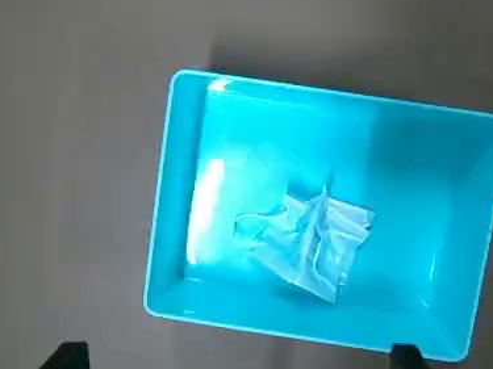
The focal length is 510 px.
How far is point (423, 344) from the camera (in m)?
0.513
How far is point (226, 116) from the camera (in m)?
0.581
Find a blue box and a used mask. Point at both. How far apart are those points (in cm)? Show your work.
Blue box: at (175, 193), depth ~ 53.7 cm
Used mask: at (305, 235), depth ~ 53.4 cm
Offset in the image plane ~ 14.3 cm
Depth offset = 53.7 - 53.4 = 0.3 cm
Total distance = sqrt(offset in the image plane**2 + depth offset**2) = sqrt(14.3**2 + 0.3**2) = 14.3 cm
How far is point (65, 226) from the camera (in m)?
0.600
